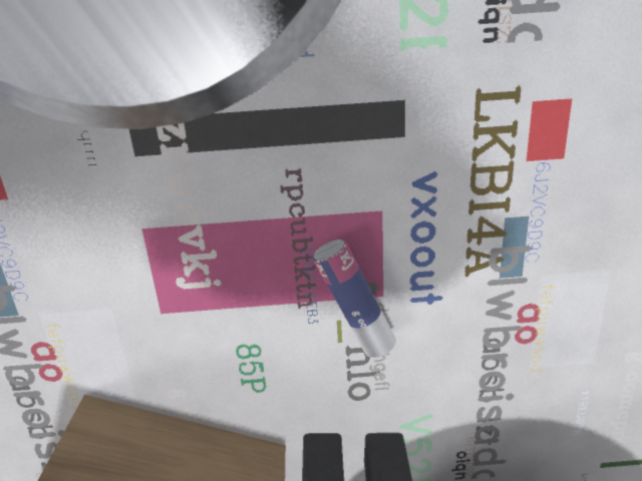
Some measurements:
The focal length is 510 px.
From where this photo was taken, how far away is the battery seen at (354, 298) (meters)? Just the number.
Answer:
0.197
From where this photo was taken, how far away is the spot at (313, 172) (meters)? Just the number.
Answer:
0.190
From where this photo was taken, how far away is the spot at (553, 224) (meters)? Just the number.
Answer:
0.204
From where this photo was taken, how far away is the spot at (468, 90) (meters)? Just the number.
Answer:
0.181
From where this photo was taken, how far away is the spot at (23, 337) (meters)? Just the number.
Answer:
0.213
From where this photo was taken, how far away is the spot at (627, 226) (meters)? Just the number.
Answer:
0.206
